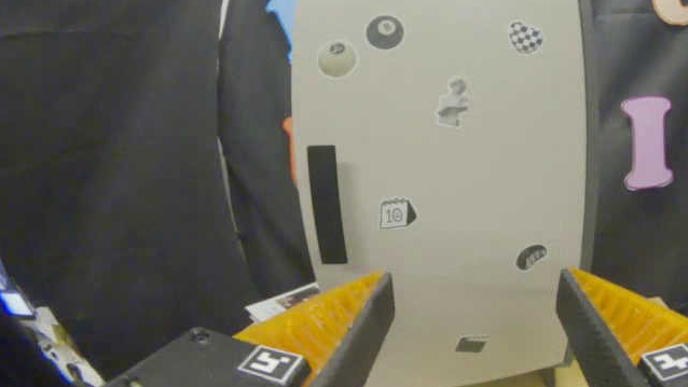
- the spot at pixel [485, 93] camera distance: 34.9 centimetres.
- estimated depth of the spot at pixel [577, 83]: 34.5 centimetres.
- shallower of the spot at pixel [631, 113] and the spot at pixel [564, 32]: The spot at pixel [564, 32].
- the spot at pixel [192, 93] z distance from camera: 110.8 centimetres.
